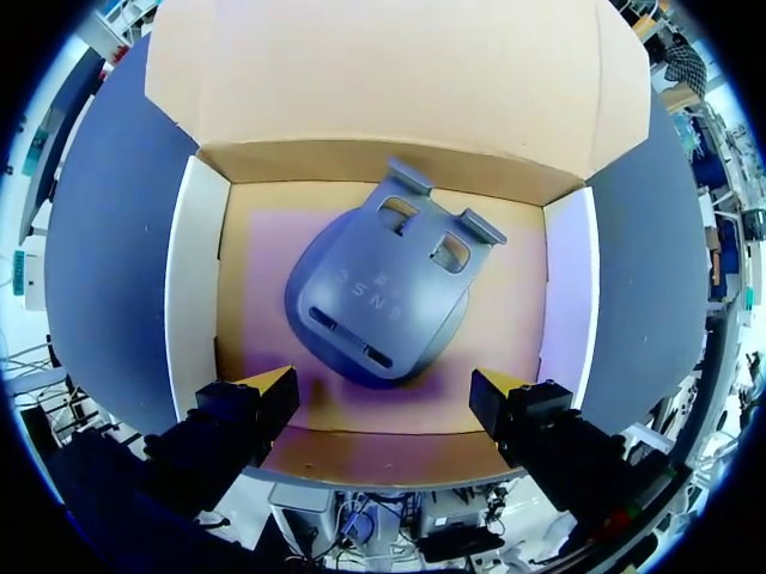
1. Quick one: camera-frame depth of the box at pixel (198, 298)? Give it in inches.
4.2 in.
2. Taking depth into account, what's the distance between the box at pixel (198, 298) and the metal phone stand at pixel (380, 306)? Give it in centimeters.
9.6 cm.
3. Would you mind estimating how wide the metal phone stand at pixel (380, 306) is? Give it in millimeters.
79 mm.
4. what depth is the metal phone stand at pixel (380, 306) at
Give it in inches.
4.0 in.
